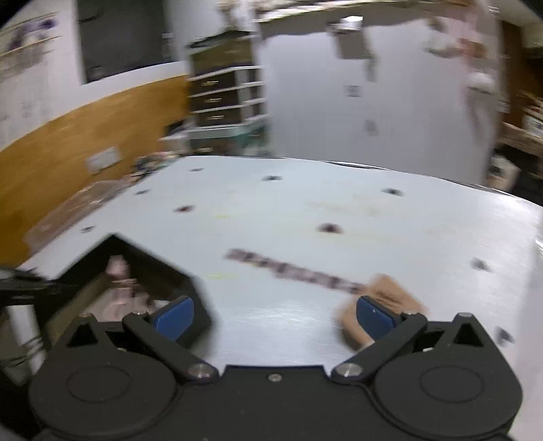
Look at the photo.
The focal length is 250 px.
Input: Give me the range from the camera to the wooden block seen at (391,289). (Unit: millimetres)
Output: 235
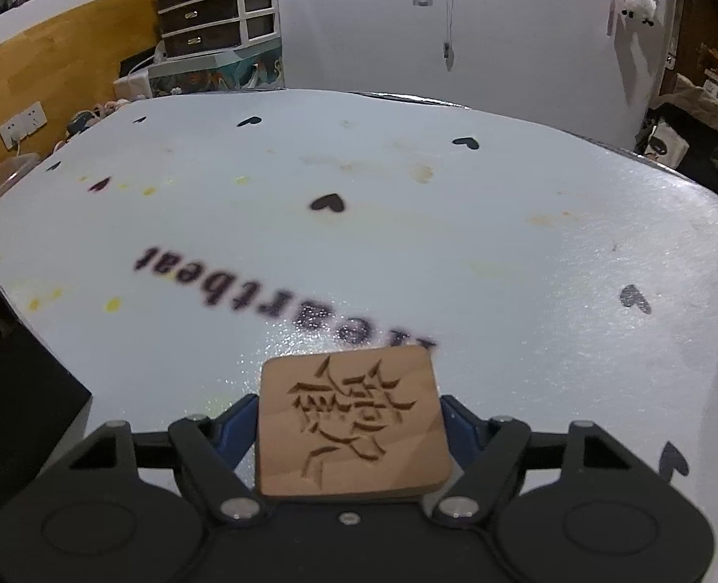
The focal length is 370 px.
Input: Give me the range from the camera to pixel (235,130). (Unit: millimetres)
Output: 398
